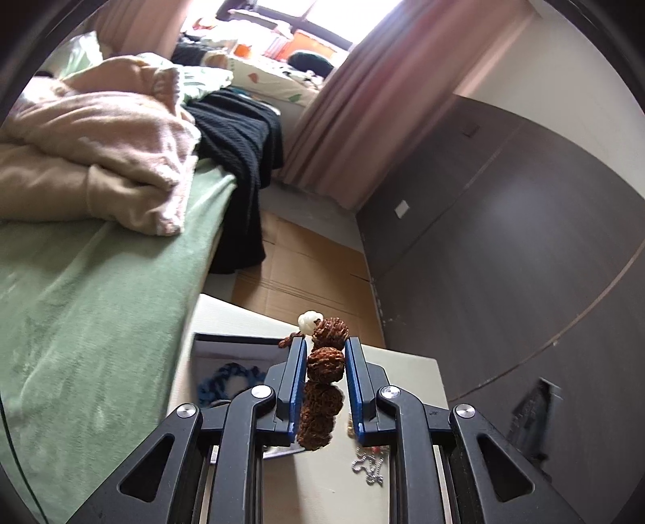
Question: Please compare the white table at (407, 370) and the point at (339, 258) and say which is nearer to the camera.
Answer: the white table at (407, 370)

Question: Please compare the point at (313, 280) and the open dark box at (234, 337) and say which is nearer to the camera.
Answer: the open dark box at (234, 337)

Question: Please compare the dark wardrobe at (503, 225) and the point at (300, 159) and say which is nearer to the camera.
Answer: the dark wardrobe at (503, 225)

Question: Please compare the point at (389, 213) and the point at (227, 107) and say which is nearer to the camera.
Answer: the point at (227, 107)

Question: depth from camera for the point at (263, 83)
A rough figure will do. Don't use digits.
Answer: one hundred seven centimetres

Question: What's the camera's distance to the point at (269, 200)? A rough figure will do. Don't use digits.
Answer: one hundred thirty-one centimetres

